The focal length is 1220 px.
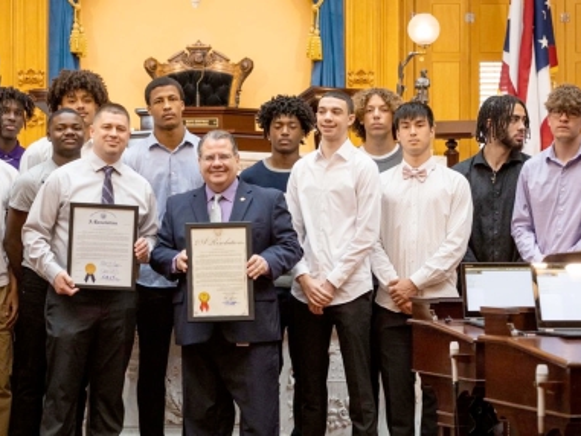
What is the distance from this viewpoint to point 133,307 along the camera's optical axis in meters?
5.54

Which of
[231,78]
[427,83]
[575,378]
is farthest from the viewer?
[231,78]

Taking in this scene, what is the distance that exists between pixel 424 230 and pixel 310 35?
26.2 ft

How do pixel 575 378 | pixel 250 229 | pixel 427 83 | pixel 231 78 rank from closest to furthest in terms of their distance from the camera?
pixel 575 378
pixel 250 229
pixel 427 83
pixel 231 78

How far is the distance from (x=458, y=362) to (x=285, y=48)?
9.54 m

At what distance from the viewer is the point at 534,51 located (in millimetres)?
11322

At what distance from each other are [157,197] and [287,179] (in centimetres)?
68

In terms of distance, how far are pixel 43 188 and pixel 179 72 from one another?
7.52 m

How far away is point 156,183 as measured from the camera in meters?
6.12

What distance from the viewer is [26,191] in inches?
235

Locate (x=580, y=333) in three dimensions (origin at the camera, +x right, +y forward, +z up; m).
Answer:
(1.08, 4.59, -0.43)

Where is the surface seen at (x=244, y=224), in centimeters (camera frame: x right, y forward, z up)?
(-20, 528, -3)

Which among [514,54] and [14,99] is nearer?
[14,99]

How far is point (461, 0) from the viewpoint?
46.4 ft

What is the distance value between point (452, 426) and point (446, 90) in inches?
359

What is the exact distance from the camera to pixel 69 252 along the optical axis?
213 inches

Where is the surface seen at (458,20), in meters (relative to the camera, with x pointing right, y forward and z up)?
(1.93, 14.12, 2.27)

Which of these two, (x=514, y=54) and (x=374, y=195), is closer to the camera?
(x=374, y=195)

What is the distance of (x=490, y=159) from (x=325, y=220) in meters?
1.16

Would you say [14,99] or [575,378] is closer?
[575,378]

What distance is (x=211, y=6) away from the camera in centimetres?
1411

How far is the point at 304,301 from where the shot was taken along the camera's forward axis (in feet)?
19.1

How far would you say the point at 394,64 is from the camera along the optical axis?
1372cm
